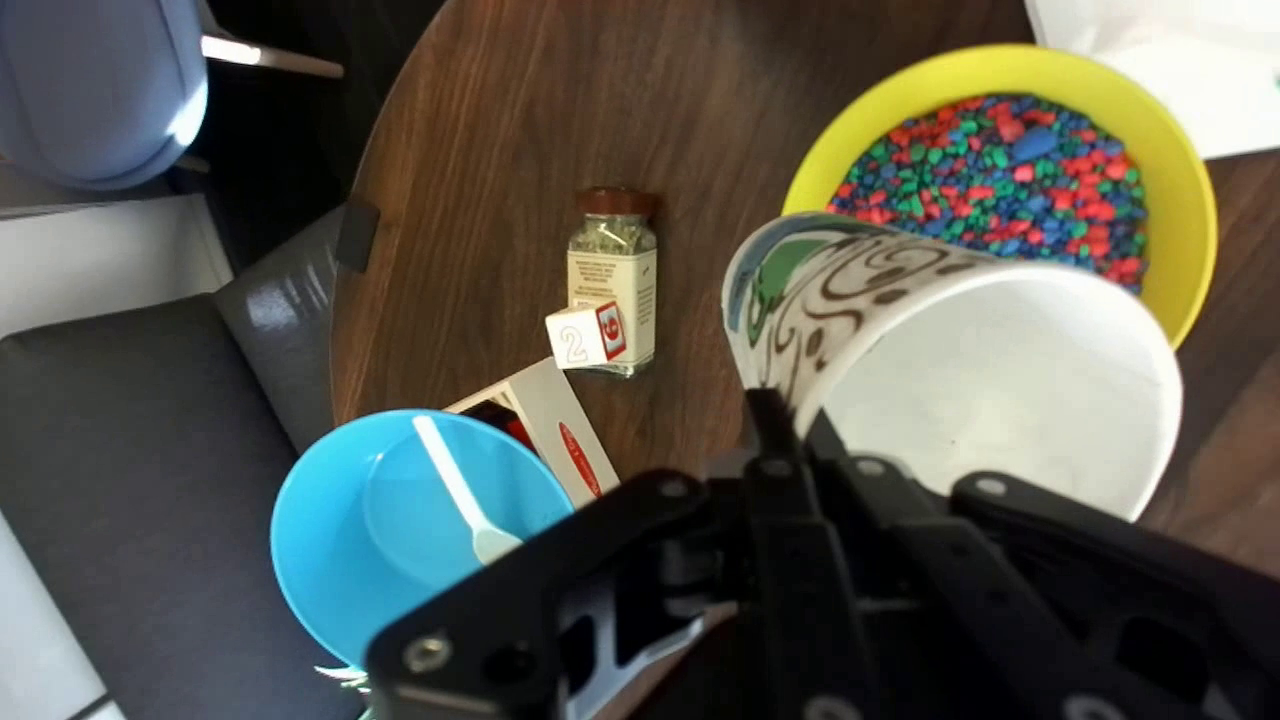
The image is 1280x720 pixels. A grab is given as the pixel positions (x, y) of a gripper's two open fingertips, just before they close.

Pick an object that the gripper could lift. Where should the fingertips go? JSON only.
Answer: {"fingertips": [[537, 285], [663, 318]]}

